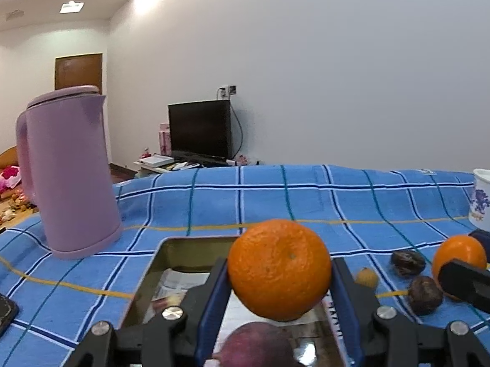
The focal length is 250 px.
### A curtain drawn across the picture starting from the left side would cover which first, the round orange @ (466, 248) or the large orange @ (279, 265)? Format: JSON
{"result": "the large orange"}

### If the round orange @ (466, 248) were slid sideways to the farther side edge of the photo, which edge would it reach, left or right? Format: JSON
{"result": "left"}

